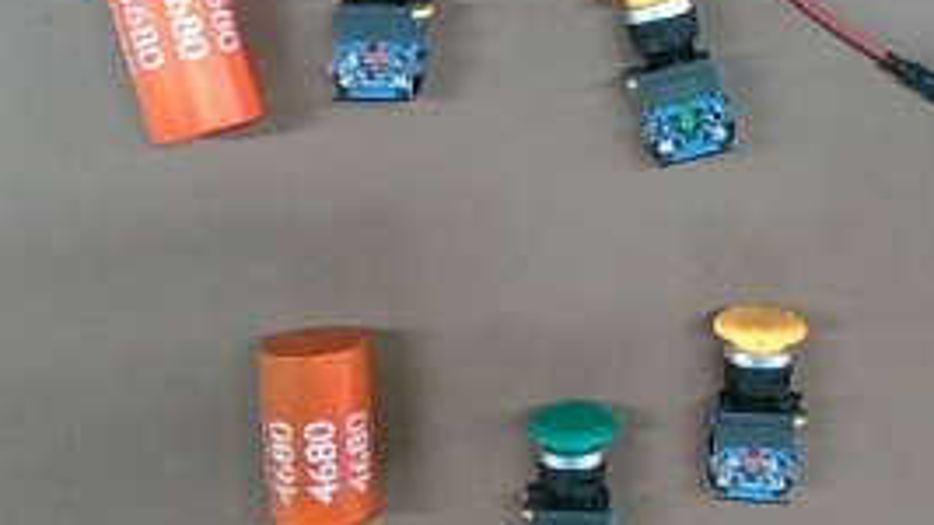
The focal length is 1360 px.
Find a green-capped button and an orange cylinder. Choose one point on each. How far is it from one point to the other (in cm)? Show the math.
Green-capped button: pixel (568, 428), depth ≈ 57.0 cm
Orange cylinder: pixel (173, 8), depth ≈ 53.7 cm
Offset across the image ≈ 23.3 cm
Depth offset = 57.0 - 53.7 = 3.3 cm
Distance = √(offset across the image² + depth offset²) = √(23.3² + 3.3²) = 23.5 cm
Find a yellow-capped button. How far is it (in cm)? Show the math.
Location: (757, 330)
Edge pixels: (715, 330), (806, 330)
Size in pixels = 806 - 715 = 91 px
Actual size ≈ 3.8 cm
Depth = focal length × actual size / size in pixels = 1360 × 3.8 / 91 = 56.8 cm
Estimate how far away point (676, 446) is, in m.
0.598
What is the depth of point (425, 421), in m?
0.600
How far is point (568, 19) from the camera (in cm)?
57.7
